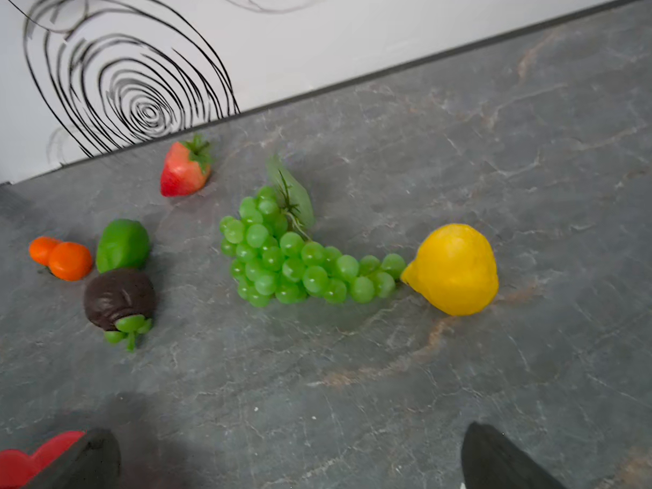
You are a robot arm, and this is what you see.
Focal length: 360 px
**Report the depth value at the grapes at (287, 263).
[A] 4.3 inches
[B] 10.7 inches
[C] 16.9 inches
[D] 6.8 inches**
[B] 10.7 inches

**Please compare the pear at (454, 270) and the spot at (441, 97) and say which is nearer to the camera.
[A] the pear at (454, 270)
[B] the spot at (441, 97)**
[A] the pear at (454, 270)

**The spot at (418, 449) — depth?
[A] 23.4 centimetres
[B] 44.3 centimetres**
[A] 23.4 centimetres

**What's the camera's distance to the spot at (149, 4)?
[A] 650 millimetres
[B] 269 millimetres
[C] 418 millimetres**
[C] 418 millimetres

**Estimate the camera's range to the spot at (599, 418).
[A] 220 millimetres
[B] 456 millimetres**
[A] 220 millimetres

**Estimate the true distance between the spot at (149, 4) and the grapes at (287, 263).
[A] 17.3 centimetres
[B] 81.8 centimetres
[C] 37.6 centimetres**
[C] 37.6 centimetres

